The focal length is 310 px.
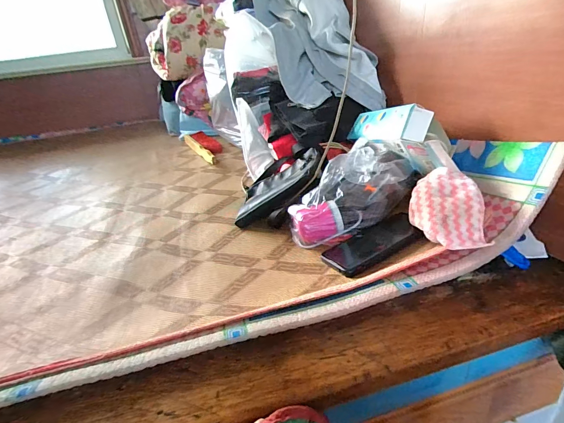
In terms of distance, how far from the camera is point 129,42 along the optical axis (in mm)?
1629

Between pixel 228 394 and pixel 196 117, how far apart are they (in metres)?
1.168

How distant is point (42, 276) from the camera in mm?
556

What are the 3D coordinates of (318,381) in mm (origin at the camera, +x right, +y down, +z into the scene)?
(36, 168, 310)

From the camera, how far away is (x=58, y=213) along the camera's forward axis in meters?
0.805

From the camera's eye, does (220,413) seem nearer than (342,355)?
Yes

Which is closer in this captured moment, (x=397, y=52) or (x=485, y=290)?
(x=485, y=290)

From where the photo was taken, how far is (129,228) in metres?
0.671

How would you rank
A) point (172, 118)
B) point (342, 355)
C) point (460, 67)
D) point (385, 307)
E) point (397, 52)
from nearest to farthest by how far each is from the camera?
1. point (342, 355)
2. point (385, 307)
3. point (460, 67)
4. point (397, 52)
5. point (172, 118)

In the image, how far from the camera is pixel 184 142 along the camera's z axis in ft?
4.062

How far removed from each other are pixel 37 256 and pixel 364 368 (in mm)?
653

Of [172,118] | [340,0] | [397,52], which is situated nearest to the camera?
[397,52]

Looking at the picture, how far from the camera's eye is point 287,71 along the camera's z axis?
0.785m

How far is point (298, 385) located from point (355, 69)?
2.210 feet

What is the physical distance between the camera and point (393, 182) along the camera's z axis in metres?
0.510

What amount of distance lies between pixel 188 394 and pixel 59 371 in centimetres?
14.9

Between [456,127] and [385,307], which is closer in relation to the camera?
[385,307]

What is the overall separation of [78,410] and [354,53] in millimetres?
789

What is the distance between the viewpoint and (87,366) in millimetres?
336

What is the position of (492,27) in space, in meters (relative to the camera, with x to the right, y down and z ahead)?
(0.306, -0.266, 0.454)

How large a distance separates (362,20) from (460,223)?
0.615 m

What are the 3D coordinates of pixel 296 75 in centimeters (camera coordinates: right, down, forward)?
(3.6, -33.9, 78.0)

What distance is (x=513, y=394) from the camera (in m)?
0.438
